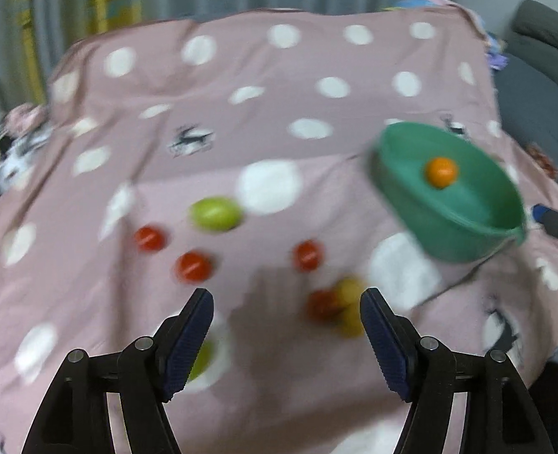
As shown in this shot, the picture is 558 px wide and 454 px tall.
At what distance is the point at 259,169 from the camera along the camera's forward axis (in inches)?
11.38

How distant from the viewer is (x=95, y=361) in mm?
62

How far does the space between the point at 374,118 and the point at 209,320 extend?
492mm

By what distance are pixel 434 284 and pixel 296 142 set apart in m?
0.28

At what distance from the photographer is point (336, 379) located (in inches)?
6.57

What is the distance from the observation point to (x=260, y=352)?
0.18m

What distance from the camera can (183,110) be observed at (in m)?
0.45

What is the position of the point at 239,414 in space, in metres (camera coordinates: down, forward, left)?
(0.135, 0.148, 0.030)

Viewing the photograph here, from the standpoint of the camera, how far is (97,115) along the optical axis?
42.5cm

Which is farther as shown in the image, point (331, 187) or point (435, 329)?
point (331, 187)

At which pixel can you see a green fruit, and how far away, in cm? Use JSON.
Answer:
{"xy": [216, 213], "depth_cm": 24.3}

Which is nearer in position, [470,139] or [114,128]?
[114,128]

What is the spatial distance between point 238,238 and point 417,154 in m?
0.27

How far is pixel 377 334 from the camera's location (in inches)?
3.45

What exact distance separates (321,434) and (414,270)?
0.514ft

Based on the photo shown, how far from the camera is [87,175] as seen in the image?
31.4 centimetres

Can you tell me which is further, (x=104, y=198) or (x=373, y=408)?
(x=104, y=198)

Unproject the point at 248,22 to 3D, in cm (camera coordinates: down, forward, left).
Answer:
(-47.1, 45.3, 7.5)
